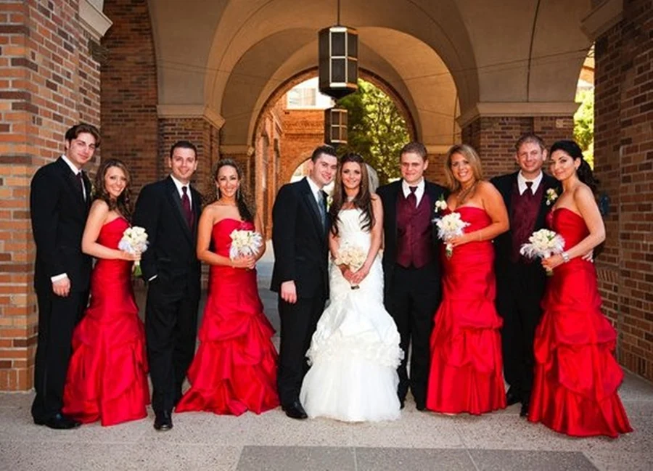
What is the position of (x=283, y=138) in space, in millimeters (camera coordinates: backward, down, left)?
(-39188, -5953, 2643)

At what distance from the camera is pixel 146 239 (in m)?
4.64

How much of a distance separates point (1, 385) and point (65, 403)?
97cm

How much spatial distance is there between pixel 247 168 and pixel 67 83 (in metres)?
13.7

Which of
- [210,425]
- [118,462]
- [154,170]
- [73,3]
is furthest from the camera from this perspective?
[154,170]

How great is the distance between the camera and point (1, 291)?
17.4ft

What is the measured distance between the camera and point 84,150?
15.4 feet

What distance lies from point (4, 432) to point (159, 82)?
8.44 m

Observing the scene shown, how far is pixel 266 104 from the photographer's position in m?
21.8

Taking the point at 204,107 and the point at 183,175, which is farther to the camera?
the point at 204,107

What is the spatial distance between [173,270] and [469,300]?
7.48ft

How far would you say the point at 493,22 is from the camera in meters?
11.6

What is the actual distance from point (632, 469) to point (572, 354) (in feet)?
2.85

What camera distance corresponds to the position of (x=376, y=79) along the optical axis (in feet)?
70.0

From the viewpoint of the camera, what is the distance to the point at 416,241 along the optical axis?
16.5 ft

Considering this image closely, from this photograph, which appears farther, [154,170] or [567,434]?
[154,170]

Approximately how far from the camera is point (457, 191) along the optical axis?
513 cm

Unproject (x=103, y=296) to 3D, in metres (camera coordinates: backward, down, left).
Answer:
(-4.79, 0.46, 1.67)

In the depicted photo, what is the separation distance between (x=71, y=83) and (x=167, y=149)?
604 centimetres

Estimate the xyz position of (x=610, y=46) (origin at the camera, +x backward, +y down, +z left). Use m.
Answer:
(-6.90, -2.03, -3.06)

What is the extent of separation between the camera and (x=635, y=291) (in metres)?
6.26

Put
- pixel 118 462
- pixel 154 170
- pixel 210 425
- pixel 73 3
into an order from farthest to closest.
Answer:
pixel 154 170 > pixel 73 3 > pixel 210 425 > pixel 118 462
